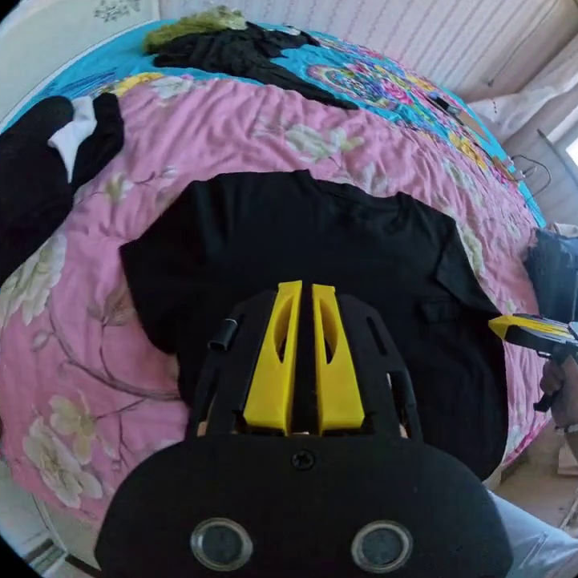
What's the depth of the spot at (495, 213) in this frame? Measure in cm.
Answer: Approx. 62.4 centimeters.
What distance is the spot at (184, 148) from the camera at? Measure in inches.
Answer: Approx. 15.6 inches.
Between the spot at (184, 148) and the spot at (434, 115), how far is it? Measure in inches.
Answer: Approx. 51.8 inches.
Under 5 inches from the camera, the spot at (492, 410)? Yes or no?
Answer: No.
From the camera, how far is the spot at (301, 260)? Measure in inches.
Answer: Approx. 14.4 inches.
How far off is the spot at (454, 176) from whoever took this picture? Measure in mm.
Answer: Approx. 608 millimeters.
